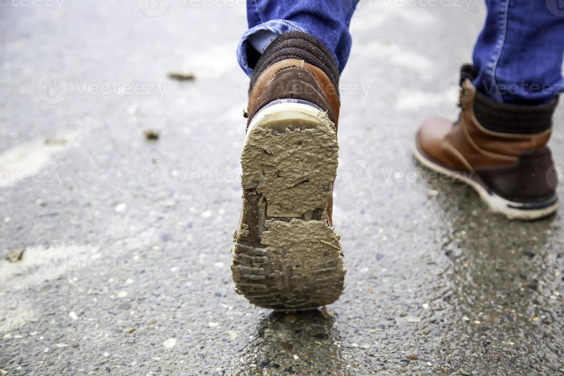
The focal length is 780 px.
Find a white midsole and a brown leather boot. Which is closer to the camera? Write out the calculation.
White midsole: at (486, 195), depth ≈ 100.8 cm
Brown leather boot: at (290, 180), depth ≈ 70.9 cm
Comparison: 70.9 < 100.8
Closer: brown leather boot
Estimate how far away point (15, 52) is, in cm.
142.0
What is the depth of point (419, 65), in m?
1.398
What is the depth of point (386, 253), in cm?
91.9
